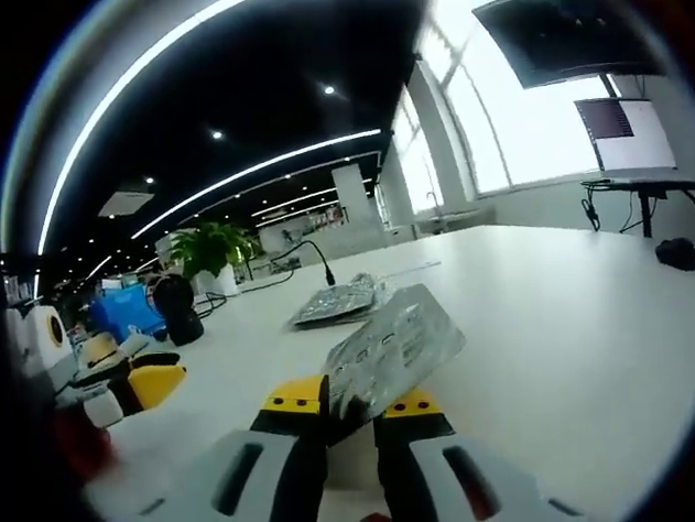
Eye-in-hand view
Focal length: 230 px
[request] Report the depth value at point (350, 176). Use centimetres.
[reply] around 521.0 cm
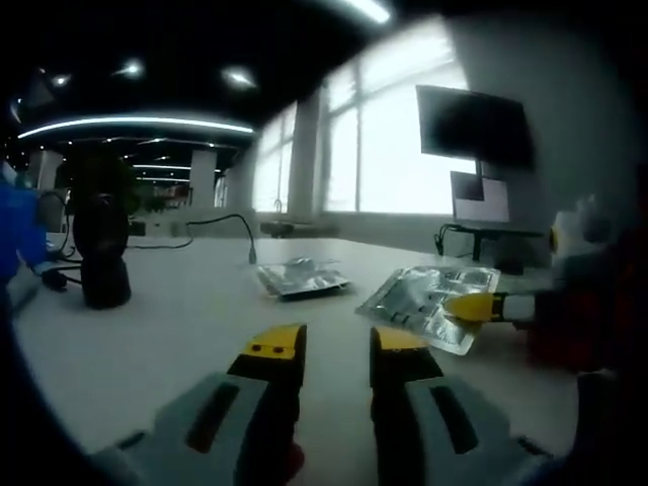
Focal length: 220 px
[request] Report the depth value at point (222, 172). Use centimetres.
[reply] around 482.7 cm
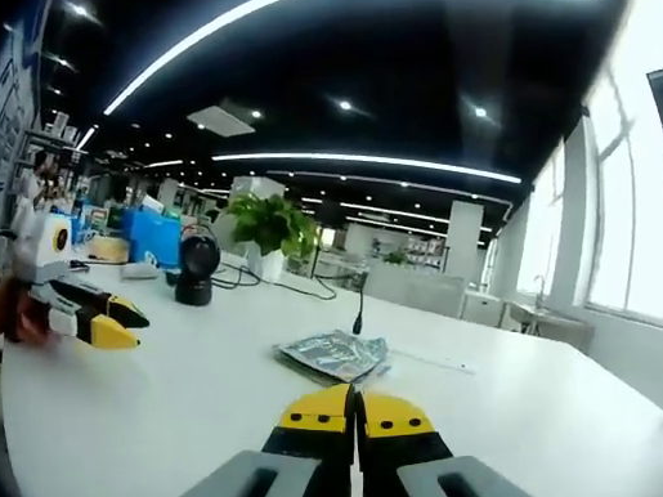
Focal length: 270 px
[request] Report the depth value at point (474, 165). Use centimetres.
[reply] around 363.2 cm
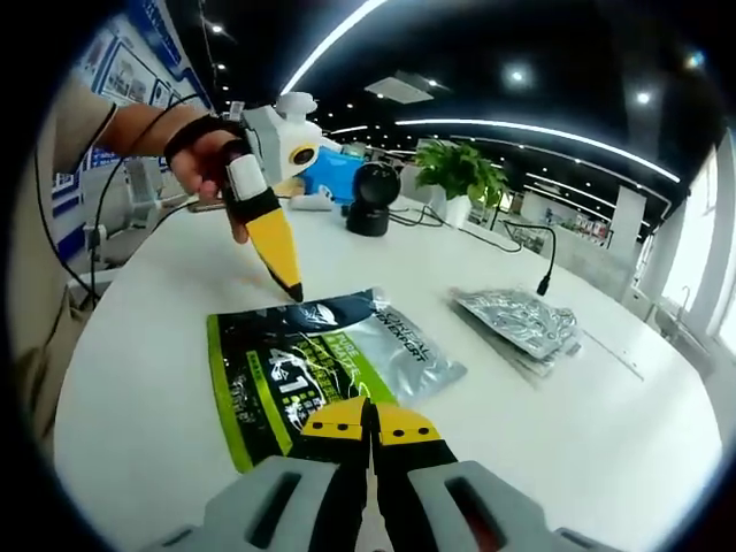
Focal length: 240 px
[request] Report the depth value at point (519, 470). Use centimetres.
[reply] around 9.1 cm
